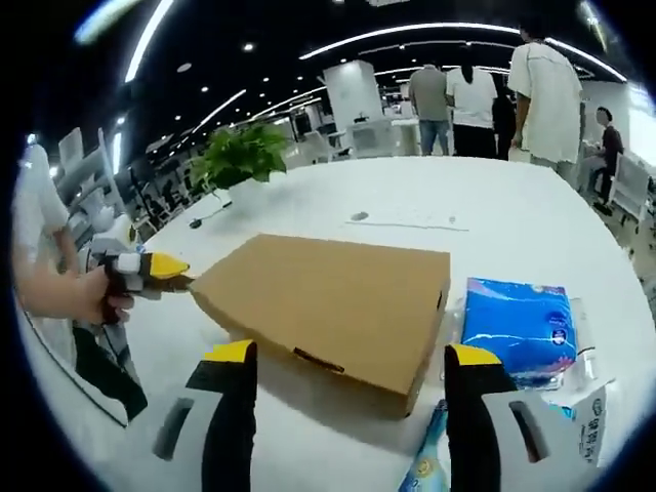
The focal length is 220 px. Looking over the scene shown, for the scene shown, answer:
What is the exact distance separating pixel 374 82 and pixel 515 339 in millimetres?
6229

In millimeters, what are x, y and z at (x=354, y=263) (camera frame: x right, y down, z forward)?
(11, 14, 223)

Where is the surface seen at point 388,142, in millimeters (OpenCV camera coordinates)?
(509, -1207, 2190)

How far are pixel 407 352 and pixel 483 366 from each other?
0.200 ft

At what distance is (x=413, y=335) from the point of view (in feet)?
0.460

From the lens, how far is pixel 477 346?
0.478 ft

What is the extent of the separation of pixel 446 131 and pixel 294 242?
258.8 cm

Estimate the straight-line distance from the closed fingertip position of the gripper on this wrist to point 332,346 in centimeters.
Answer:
3.1

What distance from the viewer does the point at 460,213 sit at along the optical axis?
42.4cm

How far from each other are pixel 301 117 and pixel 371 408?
6528mm

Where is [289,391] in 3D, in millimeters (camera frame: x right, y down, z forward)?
(-64, 165, 208)

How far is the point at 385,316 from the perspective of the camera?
6.32 inches

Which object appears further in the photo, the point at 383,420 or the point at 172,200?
the point at 172,200

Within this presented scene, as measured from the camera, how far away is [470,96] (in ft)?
3.783

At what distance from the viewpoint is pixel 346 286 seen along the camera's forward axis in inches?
7.82

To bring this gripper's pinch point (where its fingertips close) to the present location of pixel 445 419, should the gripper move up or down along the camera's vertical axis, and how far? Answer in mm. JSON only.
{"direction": "down", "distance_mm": 74}

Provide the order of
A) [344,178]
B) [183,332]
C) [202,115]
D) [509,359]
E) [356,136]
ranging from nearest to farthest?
[509,359], [183,332], [344,178], [356,136], [202,115]

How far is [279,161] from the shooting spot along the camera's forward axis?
0.699m

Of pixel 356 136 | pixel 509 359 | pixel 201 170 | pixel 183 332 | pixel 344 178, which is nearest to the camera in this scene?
pixel 509 359

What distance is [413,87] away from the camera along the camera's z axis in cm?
192.9

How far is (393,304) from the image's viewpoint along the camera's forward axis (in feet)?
0.551

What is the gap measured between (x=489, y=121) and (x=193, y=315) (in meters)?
2.073

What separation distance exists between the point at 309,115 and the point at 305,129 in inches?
17.53

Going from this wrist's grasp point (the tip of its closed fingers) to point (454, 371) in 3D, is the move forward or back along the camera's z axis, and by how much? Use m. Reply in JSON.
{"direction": "back", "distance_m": 0.046}

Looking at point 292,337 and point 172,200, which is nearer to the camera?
point 292,337

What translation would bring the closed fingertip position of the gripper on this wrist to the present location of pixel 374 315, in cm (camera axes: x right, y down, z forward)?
(1.3, -0.4, 3.6)
